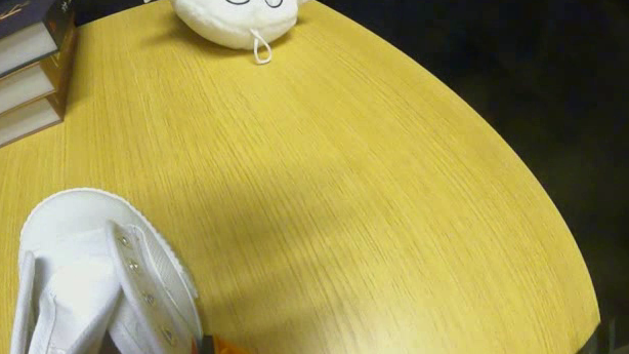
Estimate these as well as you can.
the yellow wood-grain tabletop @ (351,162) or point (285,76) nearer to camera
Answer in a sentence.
Weighing the yellow wood-grain tabletop @ (351,162) against point (285,76) for camera distance, the nearer is the yellow wood-grain tabletop @ (351,162).
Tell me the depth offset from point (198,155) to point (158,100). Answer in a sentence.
The offset in depth of point (158,100) relative to point (198,155) is 4 centimetres.
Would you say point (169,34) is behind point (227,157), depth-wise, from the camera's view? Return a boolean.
true
